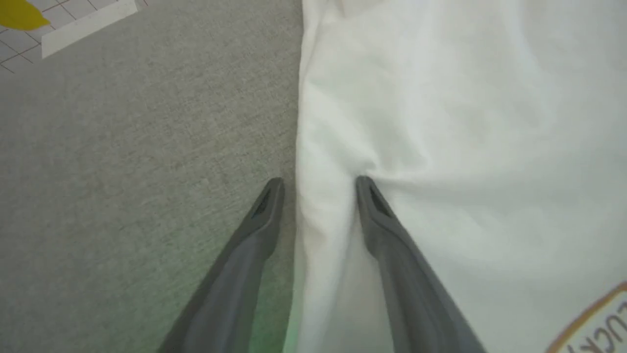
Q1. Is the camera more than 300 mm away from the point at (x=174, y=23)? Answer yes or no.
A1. no

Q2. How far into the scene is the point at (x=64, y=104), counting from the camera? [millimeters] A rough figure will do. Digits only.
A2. 120

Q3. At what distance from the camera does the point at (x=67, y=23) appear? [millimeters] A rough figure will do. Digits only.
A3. 137

